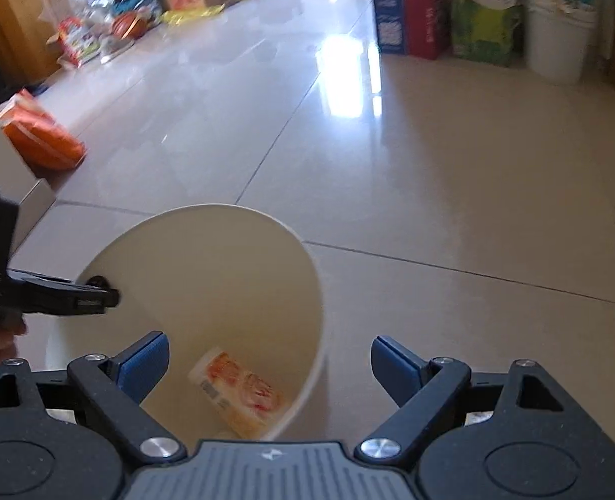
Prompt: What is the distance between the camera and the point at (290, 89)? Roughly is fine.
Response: Approx. 104 cm

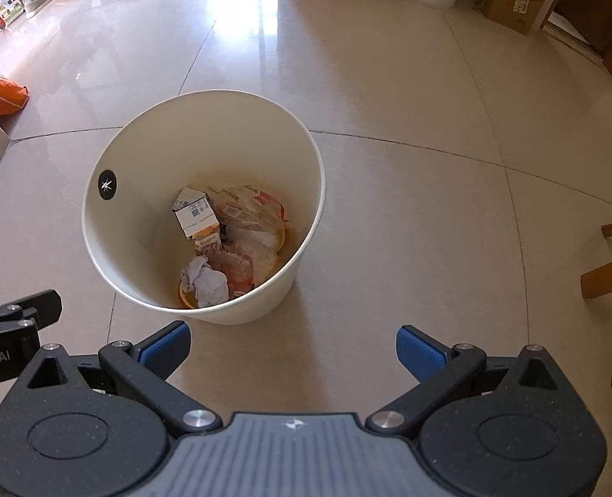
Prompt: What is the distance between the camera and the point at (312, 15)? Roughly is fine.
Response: Approx. 80 cm

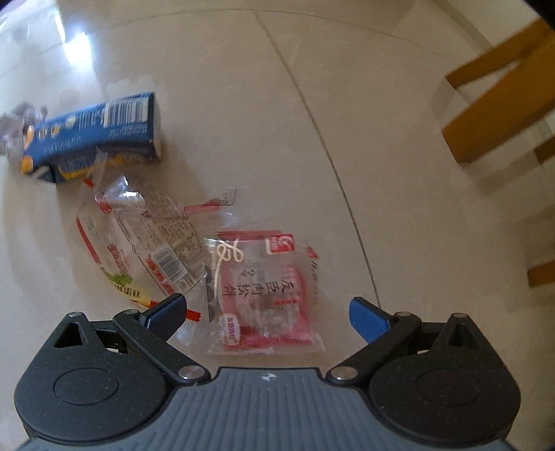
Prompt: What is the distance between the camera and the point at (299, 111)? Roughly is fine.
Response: Approx. 25 cm

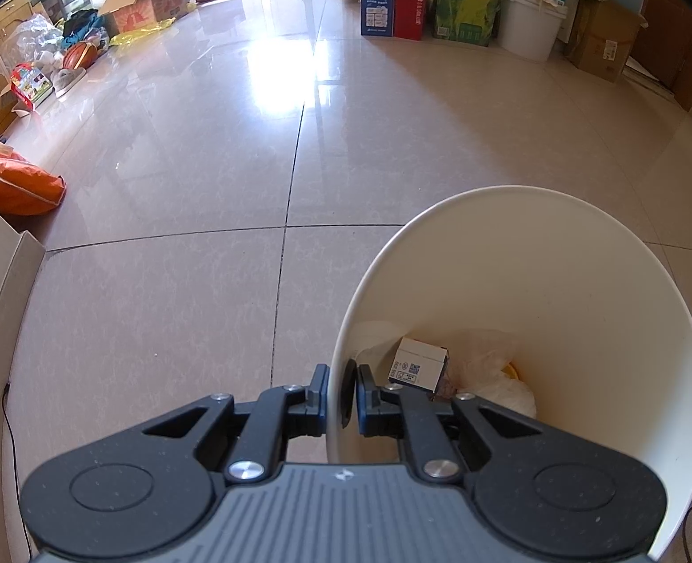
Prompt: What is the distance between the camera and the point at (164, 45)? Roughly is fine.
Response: Approx. 98 cm

